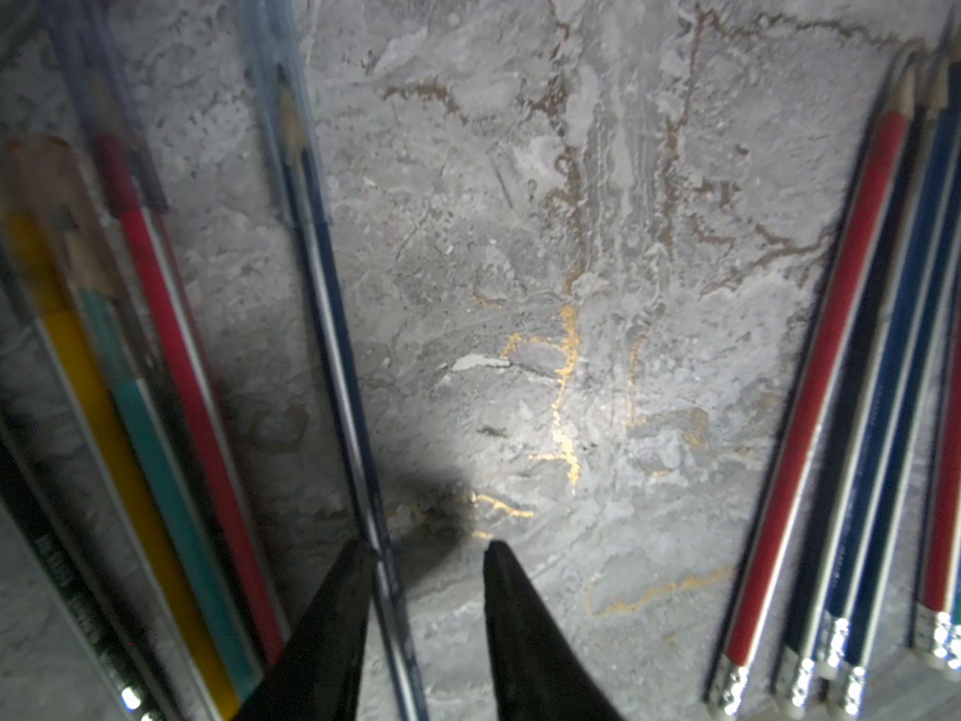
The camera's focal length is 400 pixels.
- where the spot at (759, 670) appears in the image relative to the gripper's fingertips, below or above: below
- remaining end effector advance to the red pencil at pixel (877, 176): 5.4 centimeters
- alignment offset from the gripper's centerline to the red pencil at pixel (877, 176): right 12.2 centimeters, up 7.6 centimeters
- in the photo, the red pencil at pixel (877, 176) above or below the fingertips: above
